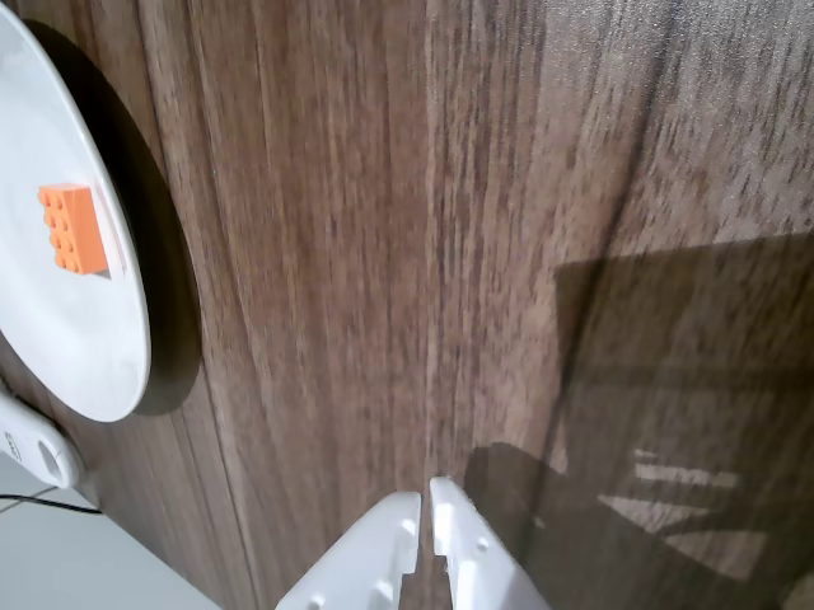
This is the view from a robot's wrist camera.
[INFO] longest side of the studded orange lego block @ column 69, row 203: 3.0 centimeters
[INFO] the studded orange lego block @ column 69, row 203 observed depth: 15.2 centimeters
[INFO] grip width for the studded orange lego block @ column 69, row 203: 1.6 centimeters
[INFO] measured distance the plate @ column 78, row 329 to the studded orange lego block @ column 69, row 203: 7.1 centimeters
